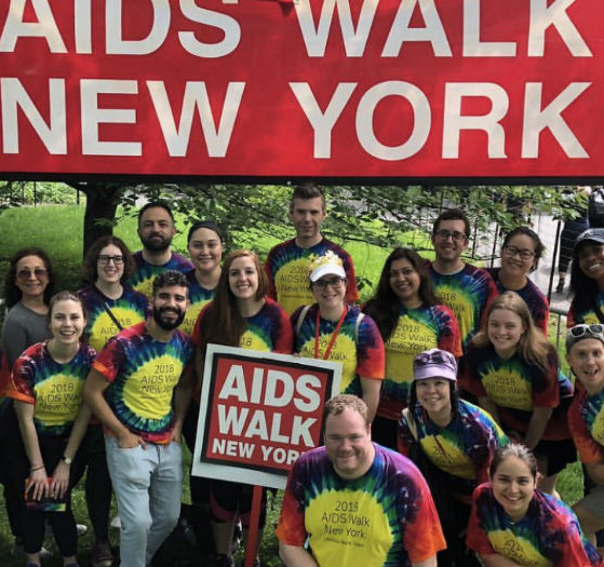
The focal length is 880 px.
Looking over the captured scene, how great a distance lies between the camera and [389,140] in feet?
18.7

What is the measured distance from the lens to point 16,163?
558 cm

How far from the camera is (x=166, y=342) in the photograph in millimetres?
4821

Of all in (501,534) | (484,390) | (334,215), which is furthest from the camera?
(334,215)

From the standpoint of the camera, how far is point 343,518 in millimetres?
3981

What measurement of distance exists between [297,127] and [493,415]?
7.16 feet

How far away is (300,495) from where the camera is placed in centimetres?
408

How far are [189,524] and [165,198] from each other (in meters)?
3.52

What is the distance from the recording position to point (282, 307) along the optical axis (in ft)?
18.4

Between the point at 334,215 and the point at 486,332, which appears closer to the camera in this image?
the point at 486,332

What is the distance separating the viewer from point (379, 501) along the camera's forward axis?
3.93 metres

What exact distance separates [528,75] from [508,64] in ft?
0.47

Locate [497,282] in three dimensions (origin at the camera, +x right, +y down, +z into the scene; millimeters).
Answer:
(1242, -4, 5660)

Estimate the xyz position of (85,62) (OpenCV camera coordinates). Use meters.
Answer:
(-1.36, -1.39, 5.57)

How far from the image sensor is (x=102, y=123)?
18.4 feet

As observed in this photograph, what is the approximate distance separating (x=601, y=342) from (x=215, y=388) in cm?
203

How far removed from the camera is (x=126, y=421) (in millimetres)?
4803

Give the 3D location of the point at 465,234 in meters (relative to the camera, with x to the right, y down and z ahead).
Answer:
(0.99, -0.29, 5.43)

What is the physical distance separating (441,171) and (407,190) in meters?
2.76

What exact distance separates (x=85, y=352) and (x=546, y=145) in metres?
3.11

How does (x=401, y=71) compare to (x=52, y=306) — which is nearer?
(x=52, y=306)

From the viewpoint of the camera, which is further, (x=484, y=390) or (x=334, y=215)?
(x=334, y=215)

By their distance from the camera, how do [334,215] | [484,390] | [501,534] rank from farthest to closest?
[334,215] > [484,390] > [501,534]
